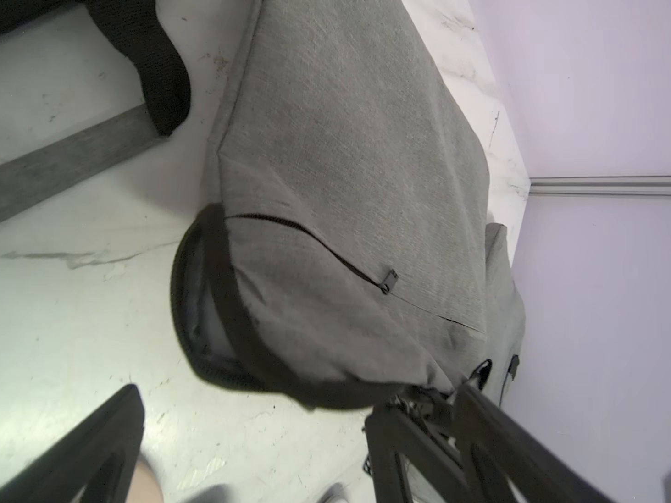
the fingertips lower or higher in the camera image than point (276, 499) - higher
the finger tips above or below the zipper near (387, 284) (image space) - below
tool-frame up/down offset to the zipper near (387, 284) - down by 55mm
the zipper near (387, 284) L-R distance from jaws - right by 64mm
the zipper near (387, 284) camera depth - 237mm
